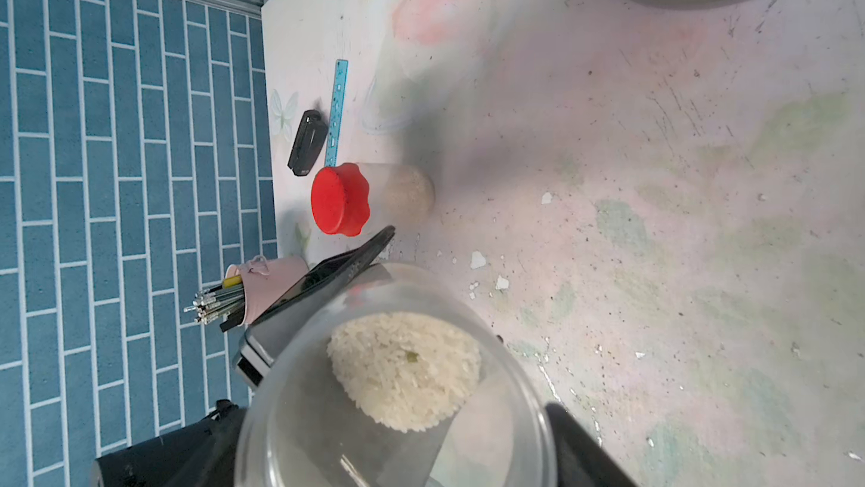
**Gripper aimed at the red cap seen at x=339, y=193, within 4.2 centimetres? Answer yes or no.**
No

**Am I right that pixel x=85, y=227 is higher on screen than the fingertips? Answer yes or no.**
Yes

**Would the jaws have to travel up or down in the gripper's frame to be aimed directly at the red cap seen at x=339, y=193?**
Down

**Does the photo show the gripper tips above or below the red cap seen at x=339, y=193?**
Below

